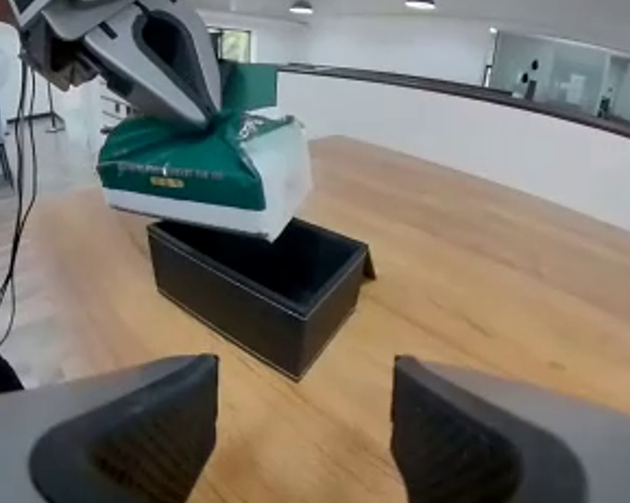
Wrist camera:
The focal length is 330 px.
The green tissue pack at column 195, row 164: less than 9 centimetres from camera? No
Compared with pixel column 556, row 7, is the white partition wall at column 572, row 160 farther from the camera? No
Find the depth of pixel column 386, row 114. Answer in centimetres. The camera is 106 centimetres from pixel column 386, row 114.
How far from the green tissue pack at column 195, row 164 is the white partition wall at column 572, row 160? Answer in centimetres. Approximately 96 centimetres.
